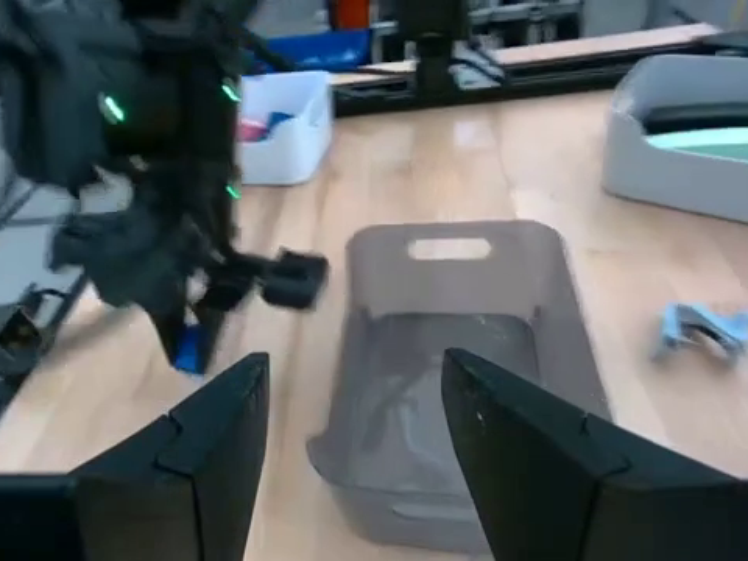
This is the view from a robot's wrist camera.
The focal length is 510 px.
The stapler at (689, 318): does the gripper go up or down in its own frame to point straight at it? Down
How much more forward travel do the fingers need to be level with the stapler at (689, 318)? 8.2 inches
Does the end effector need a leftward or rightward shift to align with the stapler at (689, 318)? Right
